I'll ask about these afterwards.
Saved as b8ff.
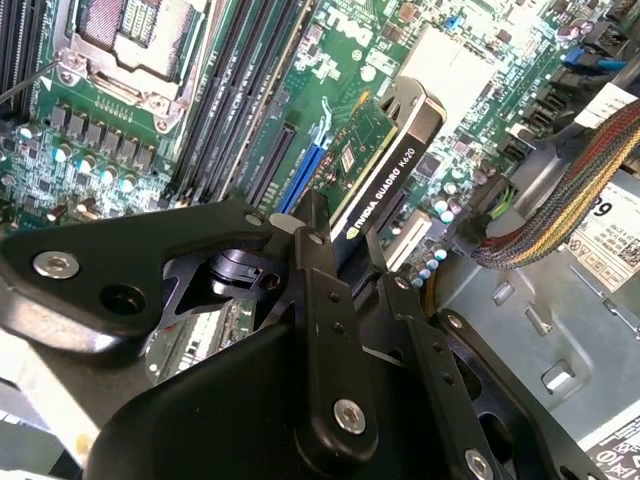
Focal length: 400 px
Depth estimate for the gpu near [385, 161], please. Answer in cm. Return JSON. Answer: {"value_cm": 12.4}
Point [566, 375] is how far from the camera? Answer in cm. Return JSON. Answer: {"value_cm": 16.8}
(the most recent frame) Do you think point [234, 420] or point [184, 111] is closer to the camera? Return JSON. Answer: {"value": "point [234, 420]"}
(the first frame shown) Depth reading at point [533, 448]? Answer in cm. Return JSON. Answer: {"value_cm": 8.4}
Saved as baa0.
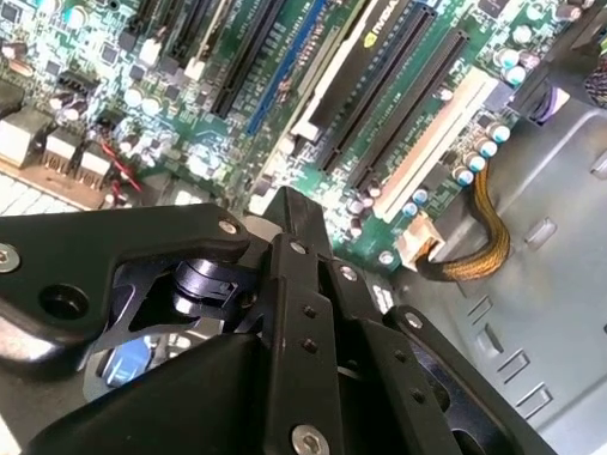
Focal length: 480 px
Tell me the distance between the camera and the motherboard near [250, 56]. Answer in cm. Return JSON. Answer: {"value_cm": 22.2}
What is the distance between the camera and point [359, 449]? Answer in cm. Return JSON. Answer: {"value_cm": 7.5}
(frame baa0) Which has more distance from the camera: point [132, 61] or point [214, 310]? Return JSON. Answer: {"value": "point [132, 61]"}
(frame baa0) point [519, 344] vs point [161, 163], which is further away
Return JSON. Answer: {"value": "point [161, 163]"}
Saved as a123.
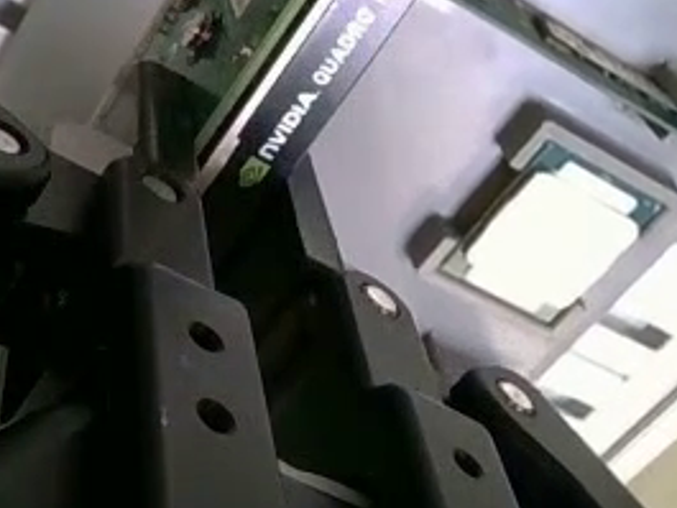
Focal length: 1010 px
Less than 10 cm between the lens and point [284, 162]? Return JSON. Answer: {"value": false}
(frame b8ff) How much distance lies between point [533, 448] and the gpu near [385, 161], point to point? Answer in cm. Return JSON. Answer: {"value_cm": 8.4}
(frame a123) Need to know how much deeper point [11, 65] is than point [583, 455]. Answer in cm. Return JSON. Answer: {"value_cm": 16.7}
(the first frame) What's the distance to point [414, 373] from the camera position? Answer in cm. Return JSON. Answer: {"value_cm": 8.6}
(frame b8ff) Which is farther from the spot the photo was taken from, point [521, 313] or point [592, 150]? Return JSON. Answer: {"value": "point [521, 313]"}
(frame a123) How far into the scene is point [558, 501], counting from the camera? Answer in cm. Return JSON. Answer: {"value_cm": 10.9}
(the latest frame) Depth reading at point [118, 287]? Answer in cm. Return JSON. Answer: {"value_cm": 9.5}
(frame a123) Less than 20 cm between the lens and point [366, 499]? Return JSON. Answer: {"value": true}
